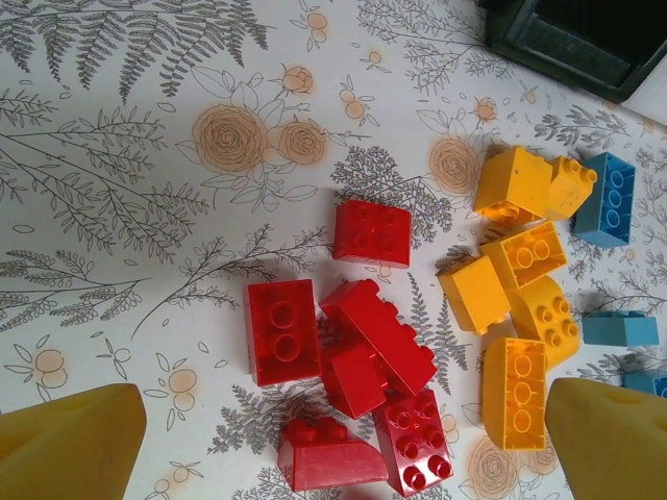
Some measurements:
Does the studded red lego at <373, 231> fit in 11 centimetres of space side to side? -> Yep
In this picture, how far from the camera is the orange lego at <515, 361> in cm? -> 24.4 centimetres
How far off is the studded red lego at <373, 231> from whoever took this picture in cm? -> 22.5 centimetres
